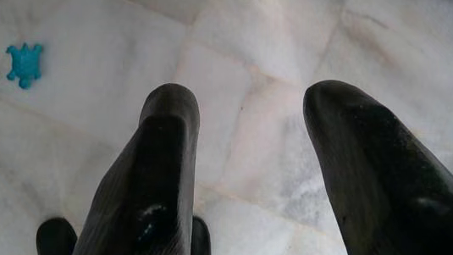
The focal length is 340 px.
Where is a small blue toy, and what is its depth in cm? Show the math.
Position in the image: (24, 64)
Endpoints: (24, 43), (24, 89)
Apparent span = 89 - 43 = 46 px
Real span ≈ 9.3 cm
Depth = focal length · real span / apparent span = 340 · 9.3 / 46 = 68.7 cm
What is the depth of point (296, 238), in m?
0.636
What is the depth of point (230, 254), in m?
0.628
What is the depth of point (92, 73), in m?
0.688
